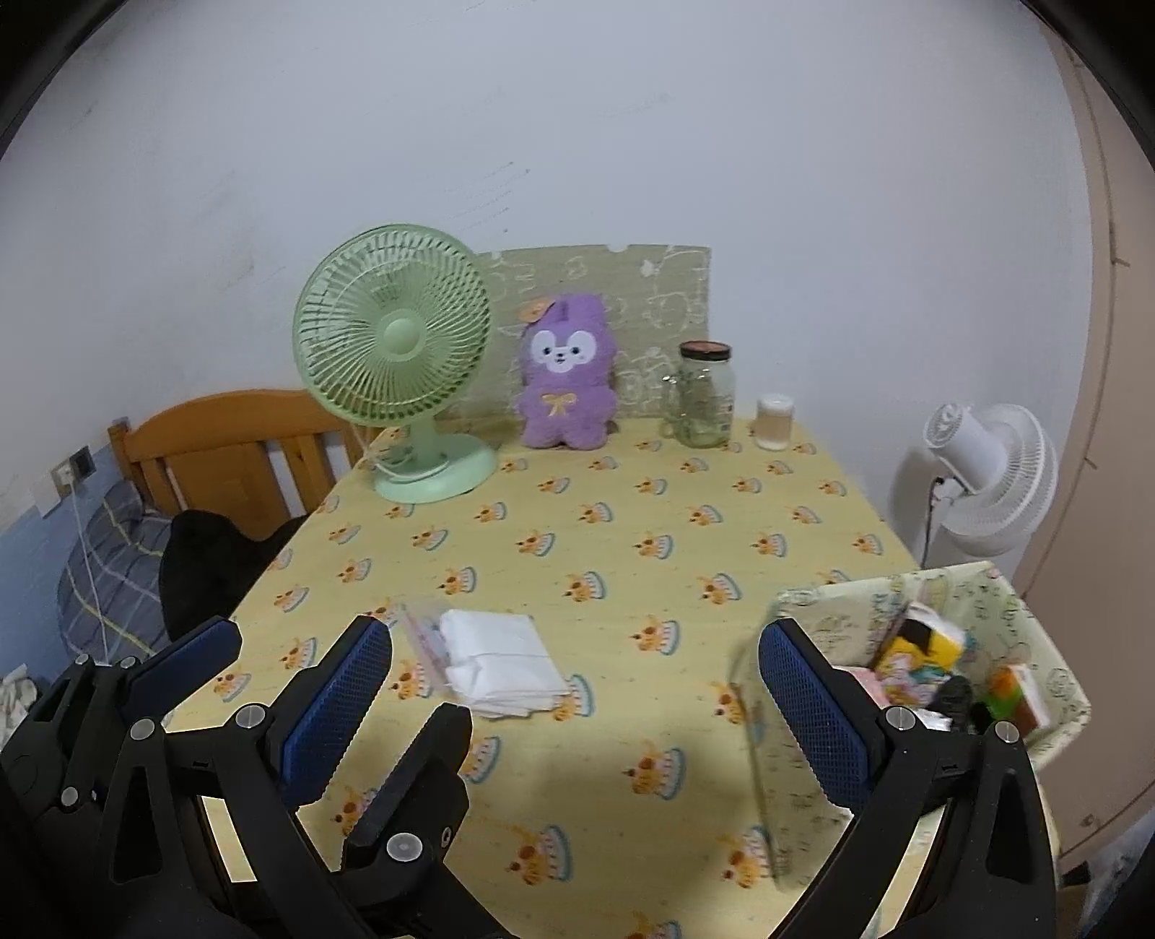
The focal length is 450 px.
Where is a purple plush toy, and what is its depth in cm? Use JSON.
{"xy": [567, 402], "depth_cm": 59.1}
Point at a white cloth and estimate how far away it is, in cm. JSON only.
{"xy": [503, 673], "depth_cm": 26.1}
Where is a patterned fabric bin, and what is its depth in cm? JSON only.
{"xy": [844, 620], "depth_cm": 22.6}
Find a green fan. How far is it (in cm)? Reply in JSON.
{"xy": [390, 321], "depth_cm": 37.5}
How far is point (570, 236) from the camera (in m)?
0.574
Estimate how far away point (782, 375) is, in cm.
65.8
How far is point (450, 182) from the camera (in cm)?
52.8
